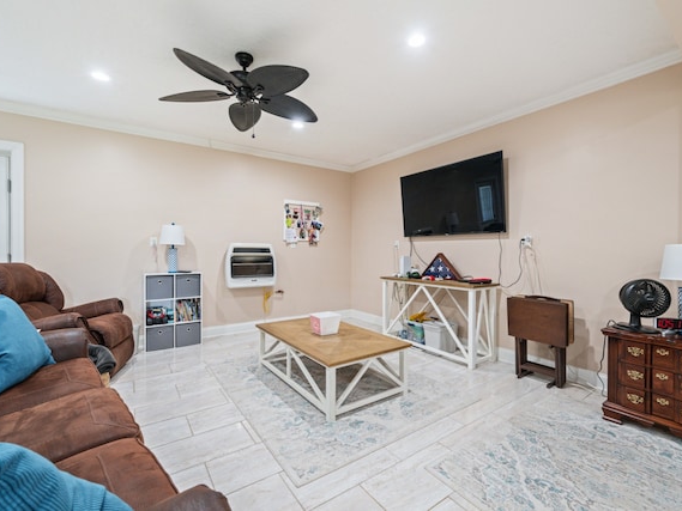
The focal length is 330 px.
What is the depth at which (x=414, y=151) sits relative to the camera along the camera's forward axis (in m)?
4.44

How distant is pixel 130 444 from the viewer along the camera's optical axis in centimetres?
123

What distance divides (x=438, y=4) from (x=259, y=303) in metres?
3.95

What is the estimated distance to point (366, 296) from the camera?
5304mm

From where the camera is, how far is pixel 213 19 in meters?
2.03

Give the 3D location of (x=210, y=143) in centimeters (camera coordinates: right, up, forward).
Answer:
(-168, 146, 427)

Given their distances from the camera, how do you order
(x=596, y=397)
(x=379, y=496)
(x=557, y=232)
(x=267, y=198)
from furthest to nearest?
1. (x=267, y=198)
2. (x=557, y=232)
3. (x=596, y=397)
4. (x=379, y=496)

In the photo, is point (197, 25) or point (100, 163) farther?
point (100, 163)

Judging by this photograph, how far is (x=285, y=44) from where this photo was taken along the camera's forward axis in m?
2.28

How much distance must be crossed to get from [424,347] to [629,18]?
123 inches

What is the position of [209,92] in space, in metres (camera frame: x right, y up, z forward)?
(-0.94, 1.17, 2.36)

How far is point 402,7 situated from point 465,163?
6.60 ft

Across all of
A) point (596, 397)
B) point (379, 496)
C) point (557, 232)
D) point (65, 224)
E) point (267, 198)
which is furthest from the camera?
point (267, 198)

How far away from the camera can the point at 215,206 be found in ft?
14.3

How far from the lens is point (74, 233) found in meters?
3.57

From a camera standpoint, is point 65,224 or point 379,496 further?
point 65,224

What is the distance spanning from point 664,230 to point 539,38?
5.52 feet

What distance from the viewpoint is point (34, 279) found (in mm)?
2985

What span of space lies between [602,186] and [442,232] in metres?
1.61

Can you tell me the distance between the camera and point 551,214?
3.01m

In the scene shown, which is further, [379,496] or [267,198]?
[267,198]

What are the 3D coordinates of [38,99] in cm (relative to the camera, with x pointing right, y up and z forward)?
(-288, 149, 319)

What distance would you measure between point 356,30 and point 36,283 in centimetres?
343
